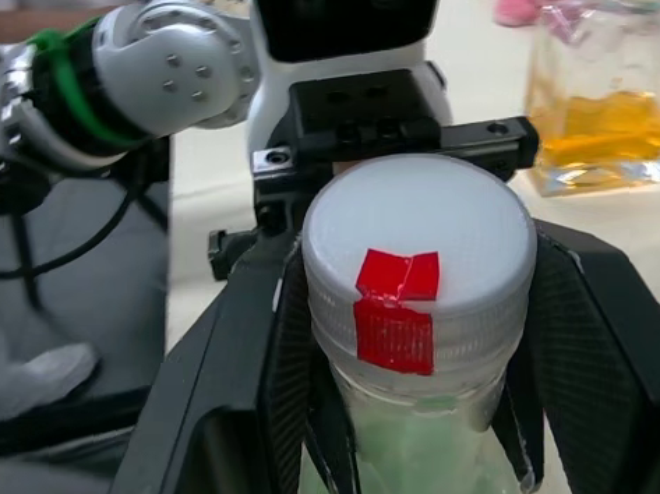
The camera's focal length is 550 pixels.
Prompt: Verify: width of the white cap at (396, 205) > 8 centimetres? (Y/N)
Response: N

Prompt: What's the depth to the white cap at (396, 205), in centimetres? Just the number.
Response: 8.7

